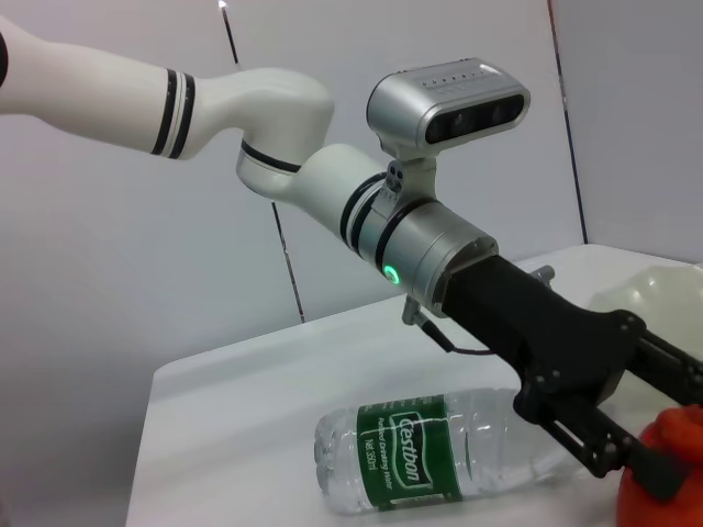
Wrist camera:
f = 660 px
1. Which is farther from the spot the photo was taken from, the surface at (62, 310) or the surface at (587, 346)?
surface at (62, 310)
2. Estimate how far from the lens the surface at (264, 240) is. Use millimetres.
850
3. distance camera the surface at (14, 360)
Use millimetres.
795
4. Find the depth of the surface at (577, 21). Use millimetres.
813
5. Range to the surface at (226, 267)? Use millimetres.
845
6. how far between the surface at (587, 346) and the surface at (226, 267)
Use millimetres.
592
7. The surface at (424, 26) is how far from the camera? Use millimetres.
834
